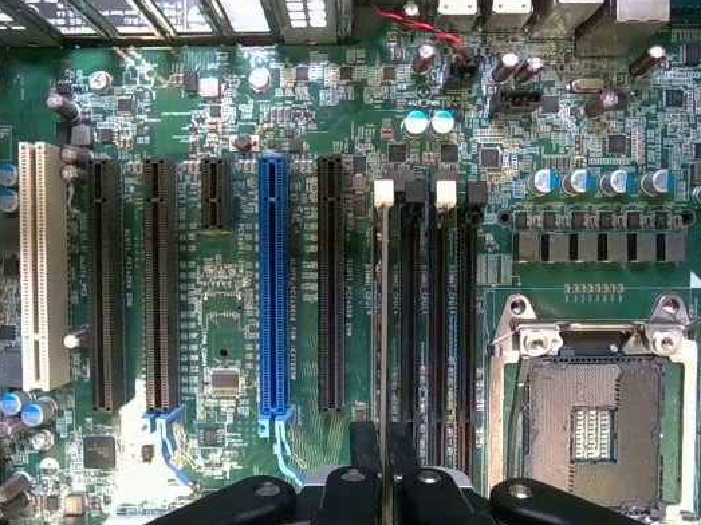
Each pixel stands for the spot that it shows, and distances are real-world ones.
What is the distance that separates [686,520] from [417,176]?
0.160 m

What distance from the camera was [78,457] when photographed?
0.627 feet

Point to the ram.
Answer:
(382, 352)

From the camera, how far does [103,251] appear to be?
0.594 feet

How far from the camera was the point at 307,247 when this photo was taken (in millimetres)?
192

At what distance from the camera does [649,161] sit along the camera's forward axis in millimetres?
193

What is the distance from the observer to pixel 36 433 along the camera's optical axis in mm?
190

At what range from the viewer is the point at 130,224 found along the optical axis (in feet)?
0.627

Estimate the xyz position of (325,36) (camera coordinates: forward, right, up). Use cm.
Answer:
(18.6, -0.9, 7.9)

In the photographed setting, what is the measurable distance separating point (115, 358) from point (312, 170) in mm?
98

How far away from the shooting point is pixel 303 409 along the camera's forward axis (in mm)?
192

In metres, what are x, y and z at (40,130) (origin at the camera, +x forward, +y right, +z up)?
(0.190, -0.113, 0.048)

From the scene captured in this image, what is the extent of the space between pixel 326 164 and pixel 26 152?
10.1 centimetres

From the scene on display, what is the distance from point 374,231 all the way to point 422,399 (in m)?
0.064

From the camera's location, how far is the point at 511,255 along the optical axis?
0.192 metres

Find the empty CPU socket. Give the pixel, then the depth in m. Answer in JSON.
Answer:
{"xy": [590, 419], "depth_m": 0.191}
